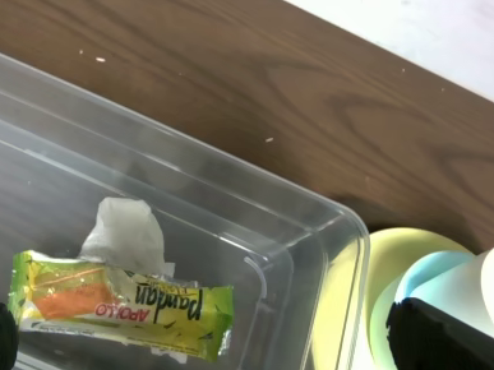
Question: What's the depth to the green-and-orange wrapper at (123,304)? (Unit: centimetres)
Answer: 24.2 centimetres

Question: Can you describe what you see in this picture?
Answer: A clear plastic container holding a yellow-green snack wrapper and a crumpled white tissue sits on a wooden surface, next to some round pastel-coloured items, with dark gripper tips at the lower edges.

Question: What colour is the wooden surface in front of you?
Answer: The wooden surface is brown.

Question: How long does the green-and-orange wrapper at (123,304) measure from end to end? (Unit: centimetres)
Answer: 13.1 centimetres

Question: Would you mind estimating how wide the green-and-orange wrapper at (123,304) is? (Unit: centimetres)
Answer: 3.9 centimetres

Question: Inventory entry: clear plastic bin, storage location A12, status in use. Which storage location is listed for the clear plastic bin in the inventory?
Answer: Location A12

